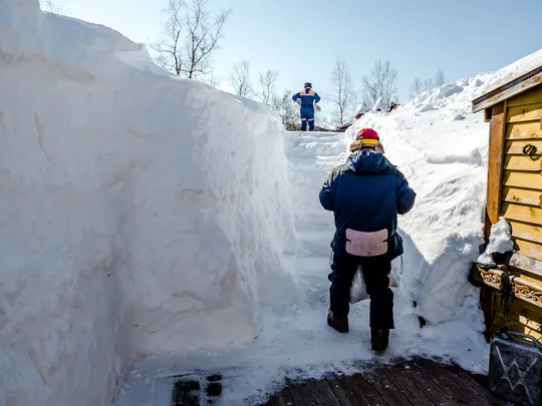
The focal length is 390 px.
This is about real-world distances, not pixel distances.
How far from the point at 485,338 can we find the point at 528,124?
1741mm

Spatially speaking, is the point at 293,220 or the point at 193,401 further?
the point at 293,220

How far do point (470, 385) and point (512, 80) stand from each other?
2.30 m

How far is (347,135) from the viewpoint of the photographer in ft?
28.2

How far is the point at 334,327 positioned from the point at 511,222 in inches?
66.1

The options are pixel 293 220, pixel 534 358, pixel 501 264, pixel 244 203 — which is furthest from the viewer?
pixel 293 220

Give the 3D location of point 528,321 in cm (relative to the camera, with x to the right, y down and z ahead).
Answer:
(193, 89, 297)

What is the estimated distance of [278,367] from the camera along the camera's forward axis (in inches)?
117

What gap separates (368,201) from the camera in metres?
3.16

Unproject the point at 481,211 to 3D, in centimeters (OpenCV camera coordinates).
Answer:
(187, 7, 352)

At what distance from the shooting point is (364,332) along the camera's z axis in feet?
11.4

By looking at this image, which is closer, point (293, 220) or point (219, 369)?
point (219, 369)

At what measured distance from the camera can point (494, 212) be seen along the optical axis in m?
3.31

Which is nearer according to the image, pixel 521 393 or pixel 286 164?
pixel 521 393

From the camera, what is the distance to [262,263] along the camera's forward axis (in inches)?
159

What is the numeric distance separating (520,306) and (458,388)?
833 millimetres

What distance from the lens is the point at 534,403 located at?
2.53 metres

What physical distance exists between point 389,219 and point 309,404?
1.51 metres

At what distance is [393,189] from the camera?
3.21 metres

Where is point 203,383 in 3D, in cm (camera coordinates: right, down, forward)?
(-48, 127, 276)

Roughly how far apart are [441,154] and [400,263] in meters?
1.83

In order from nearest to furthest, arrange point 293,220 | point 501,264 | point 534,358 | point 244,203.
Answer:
point 534,358 → point 501,264 → point 244,203 → point 293,220

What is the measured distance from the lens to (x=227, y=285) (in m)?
3.23
